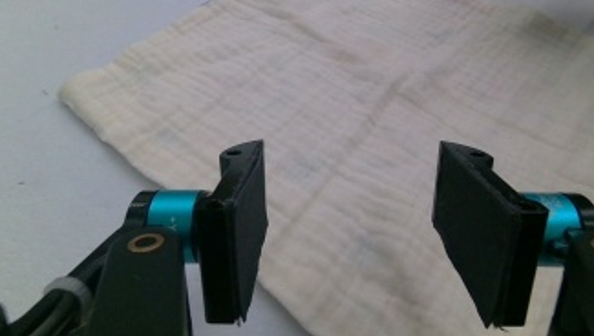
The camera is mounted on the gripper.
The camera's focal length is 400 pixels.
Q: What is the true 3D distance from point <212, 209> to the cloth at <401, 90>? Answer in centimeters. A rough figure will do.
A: It comes to 19 cm.
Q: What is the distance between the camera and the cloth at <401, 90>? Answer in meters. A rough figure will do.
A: That's 0.24 m.
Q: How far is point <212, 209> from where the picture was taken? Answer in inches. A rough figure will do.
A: 3 in.
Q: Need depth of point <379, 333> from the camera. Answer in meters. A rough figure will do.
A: Estimated at 0.15 m.
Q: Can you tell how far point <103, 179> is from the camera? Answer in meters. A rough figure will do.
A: Estimated at 0.19 m.
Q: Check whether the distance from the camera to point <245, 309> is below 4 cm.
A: no
